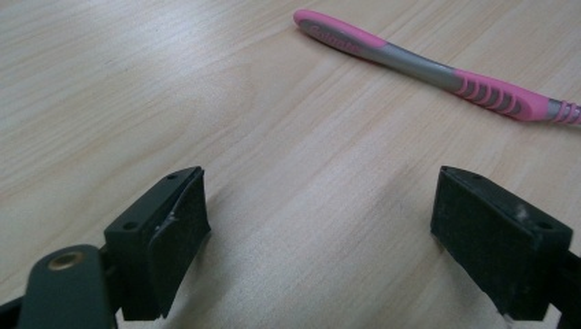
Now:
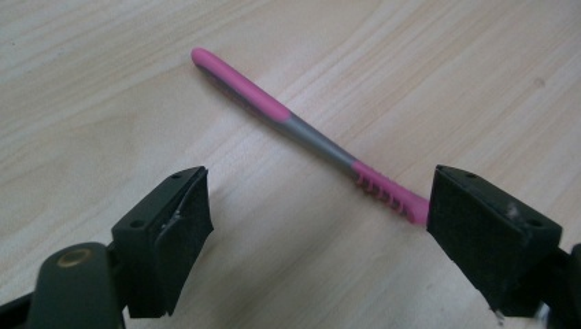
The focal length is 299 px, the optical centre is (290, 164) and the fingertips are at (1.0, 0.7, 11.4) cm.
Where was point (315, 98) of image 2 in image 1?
[401, 42]
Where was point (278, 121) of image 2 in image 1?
[377, 48]
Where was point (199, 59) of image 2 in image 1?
[301, 16]
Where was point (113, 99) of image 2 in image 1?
[232, 55]
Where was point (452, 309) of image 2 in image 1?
out of view
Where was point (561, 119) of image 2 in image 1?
out of view
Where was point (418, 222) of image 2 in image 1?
[535, 121]
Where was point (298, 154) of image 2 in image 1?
[397, 80]
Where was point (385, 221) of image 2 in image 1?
[498, 125]
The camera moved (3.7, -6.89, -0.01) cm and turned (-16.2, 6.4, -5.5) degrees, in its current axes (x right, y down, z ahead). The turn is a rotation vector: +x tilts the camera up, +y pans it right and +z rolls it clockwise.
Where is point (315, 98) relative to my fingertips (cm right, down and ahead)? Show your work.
In image 1: (401, 42)
Lens distortion: small
With the camera's turn undone = (401, 42) rotated by (16.2, -6.4, 5.5) degrees = (396, -53)
Shift in y = -53 - 98 = -151 px
Pixels from centre = -53 - 164 = -217 px
Depth = (focal length · move down - pixels from centre · move ahead) / shift = (299 · (-6.89) - (-217) · (-0.01)) / (-151) = (-2060.11 - 2.17) / (-151) = -2062.28 / (-151) = 13.7 cm
Right of the camera = (x - centre x) · depth / focal length = (315 - 290) · 13.7 / 299 = 1.1 cm
Down from the camera = (y - centre y) · depth / focal length = (98 - 164) · 13.7 / 299 = -3.0 cm
Offset = (right, down, depth) - fingertips = (1.1, -3.0, 13.7) - (1.0, 0.7, 11.4) = (0.1, -3.7, 2.3) cm
Would closing now pinch that exact spot? no
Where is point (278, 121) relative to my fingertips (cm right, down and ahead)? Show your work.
In image 1: (377, 48)
Lens distortion: small
With the camera's turn undone = (377, 48) rotated by (16.2, -6.4, 5.5) degrees = (369, -49)
Shift in y = -49 - 121 = -170 px
Pixels from centre = -49 - 164 = -213 px
Depth = (focal length · move down - pixels from centre · move ahead) / shift = (299 · (-6.89) - (-213) · (-0.01)) / (-170) = (-2060.11 - 2.13) / (-170) = -2062.24 / (-170) = 12.1 cm
Right of the camera = (x - centre x) · depth / focal length = (278 - 290) · 12.1 / 299 = -0.5 cm
Down from the camera = (y - centre y) · depth / focal length = (121 - 164) · 12.1 / 299 = -1.7 cm
Offset = (right, down, depth) - fingertips = (-0.5, -1.7, 12.1) - (1.0, 0.7, 11.4) = (-1.5, -2.4, 0.7) cm
Would closing now pinch that exact spot? no
